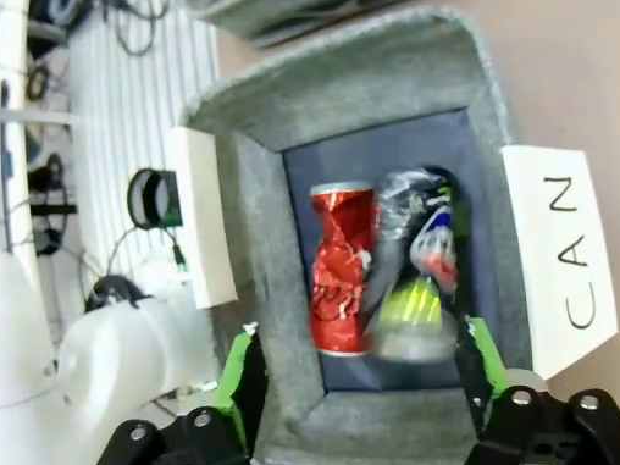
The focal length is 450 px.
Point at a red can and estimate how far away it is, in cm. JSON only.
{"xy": [344, 205], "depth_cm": 31.1}
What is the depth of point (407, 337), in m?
0.30
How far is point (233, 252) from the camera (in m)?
0.34
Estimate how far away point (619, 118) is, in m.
0.27
